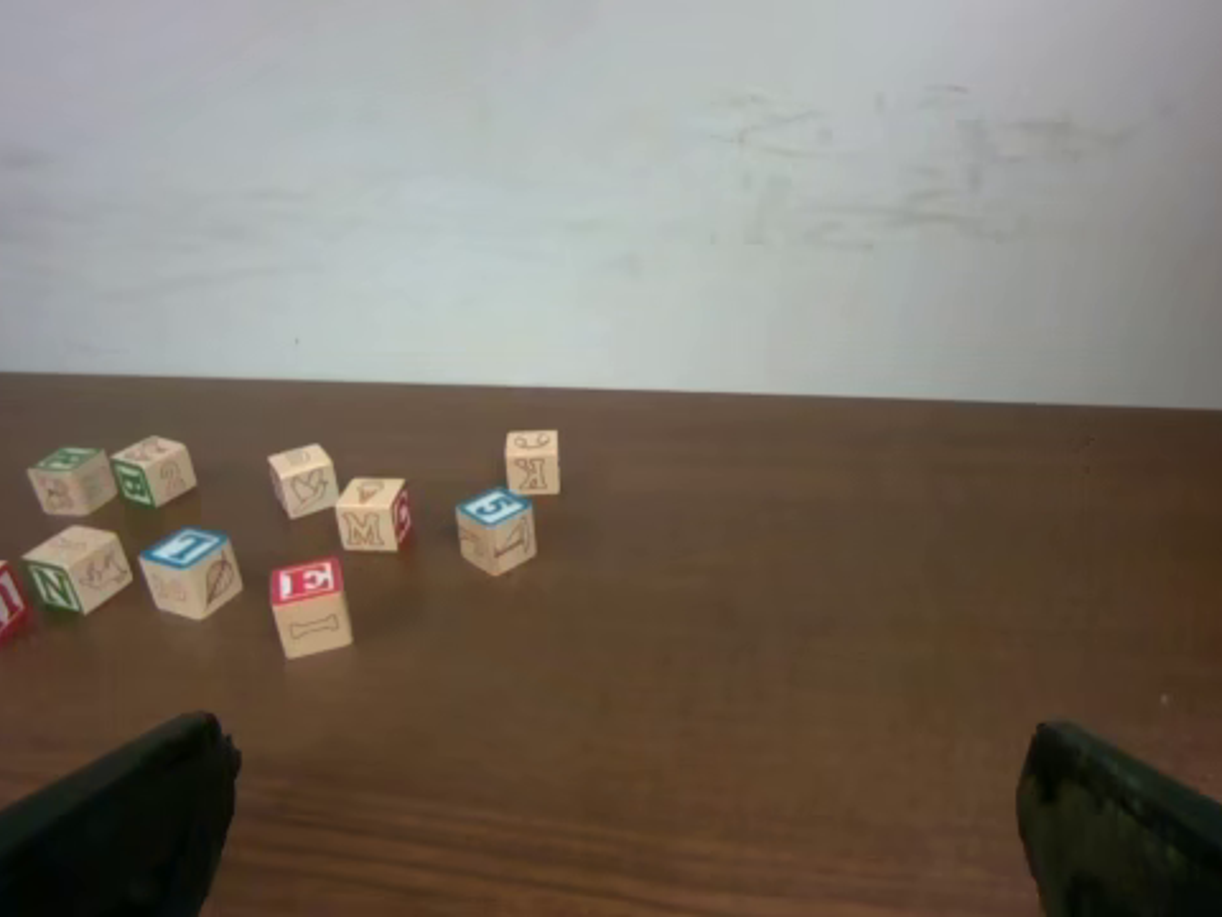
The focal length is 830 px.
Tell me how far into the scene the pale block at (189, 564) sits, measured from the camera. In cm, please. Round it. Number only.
39
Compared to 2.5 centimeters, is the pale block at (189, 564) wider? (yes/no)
Yes
